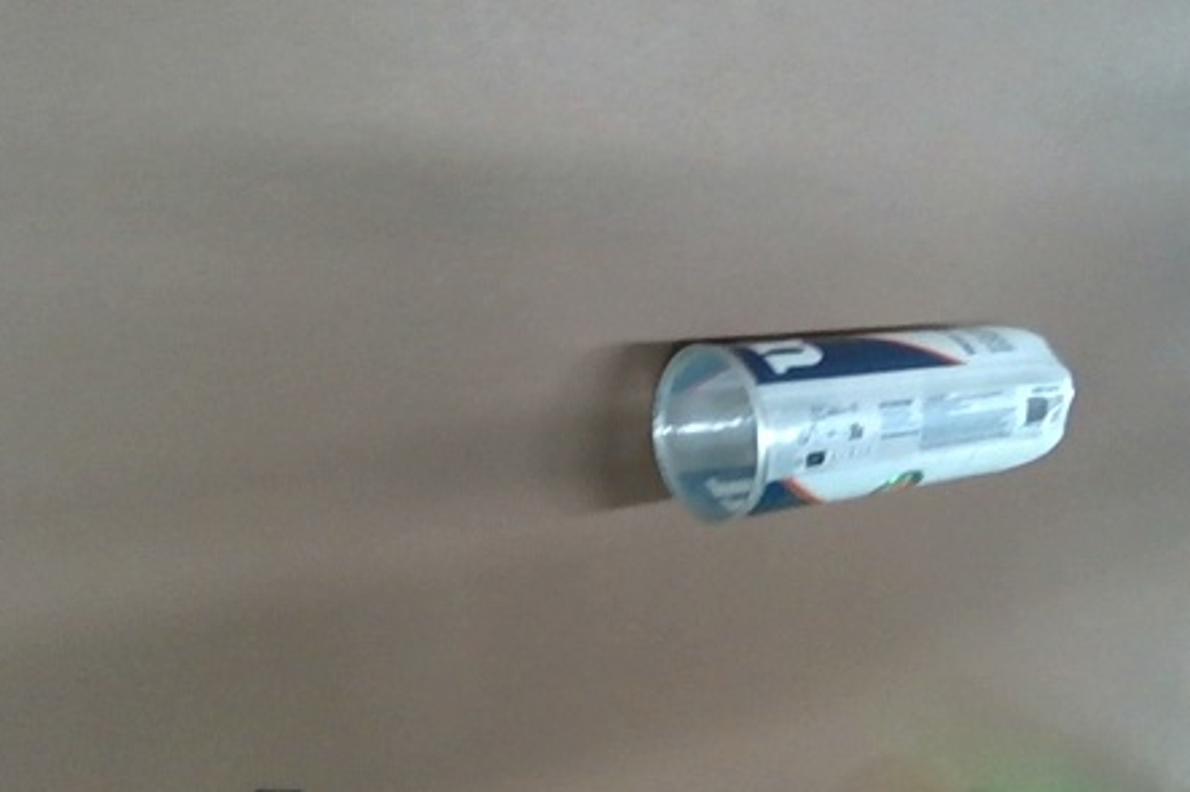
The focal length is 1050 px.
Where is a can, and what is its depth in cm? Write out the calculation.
Pixel: (860, 420)
Endpoints: (856, 334), (868, 495)
Span in pixels = √((868 - 856)² + (495 - 334)²) = 161 px
Physical span ≈ 7.1 cm
Depth = focal length × physical span / span in pixels = 1050 × 7.1 / 161 = 46.3 cm
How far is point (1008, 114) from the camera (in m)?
0.53
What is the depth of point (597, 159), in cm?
40.7
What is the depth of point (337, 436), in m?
0.38
